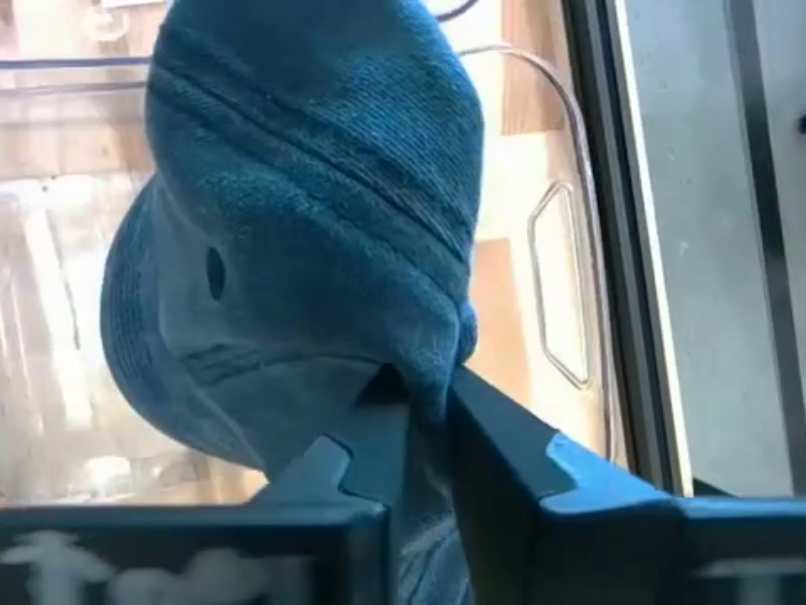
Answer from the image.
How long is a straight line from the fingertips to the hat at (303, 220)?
About 1.7 in straight-line.

